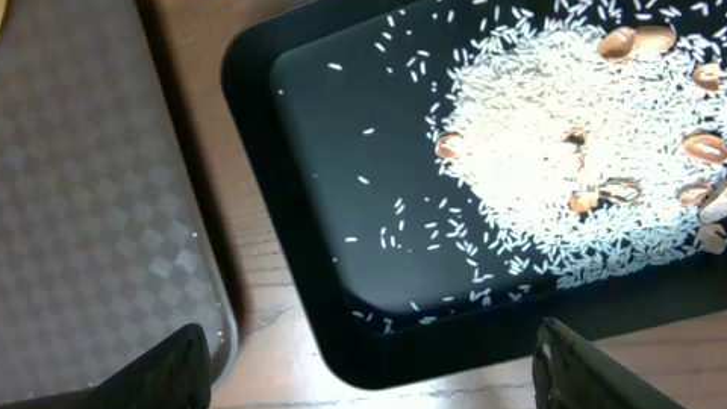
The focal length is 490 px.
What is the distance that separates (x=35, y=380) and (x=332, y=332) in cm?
21.8

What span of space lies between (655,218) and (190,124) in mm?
252

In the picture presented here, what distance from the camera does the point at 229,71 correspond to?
0.23 metres

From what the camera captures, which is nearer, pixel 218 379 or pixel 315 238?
pixel 315 238

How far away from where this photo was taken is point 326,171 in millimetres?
267

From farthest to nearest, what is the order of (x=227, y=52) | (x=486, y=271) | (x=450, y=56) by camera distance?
(x=486, y=271) → (x=450, y=56) → (x=227, y=52)

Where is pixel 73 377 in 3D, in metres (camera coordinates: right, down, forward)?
(-0.190, 0.113, 0.323)

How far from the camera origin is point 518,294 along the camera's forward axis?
0.874 feet

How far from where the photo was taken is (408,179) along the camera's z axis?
261mm

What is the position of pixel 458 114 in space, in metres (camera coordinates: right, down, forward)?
(0.048, -0.046, 0.250)

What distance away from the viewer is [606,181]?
0.24 metres

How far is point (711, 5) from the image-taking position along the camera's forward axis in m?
0.22

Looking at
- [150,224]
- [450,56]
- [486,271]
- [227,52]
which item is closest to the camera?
[227,52]

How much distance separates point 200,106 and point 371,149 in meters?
0.10

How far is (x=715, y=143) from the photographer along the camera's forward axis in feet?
0.77

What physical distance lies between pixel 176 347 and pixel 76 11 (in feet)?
0.86

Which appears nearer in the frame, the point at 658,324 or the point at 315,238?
the point at 658,324

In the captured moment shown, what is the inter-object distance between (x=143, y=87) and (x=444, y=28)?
0.555 ft

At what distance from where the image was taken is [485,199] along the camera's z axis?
25.7cm

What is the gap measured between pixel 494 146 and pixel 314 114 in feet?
0.31

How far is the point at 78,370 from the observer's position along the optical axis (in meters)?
0.32

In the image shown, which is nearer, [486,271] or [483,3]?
[483,3]

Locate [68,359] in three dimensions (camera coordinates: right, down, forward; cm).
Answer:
(-19.2, 10.1, 32.0)
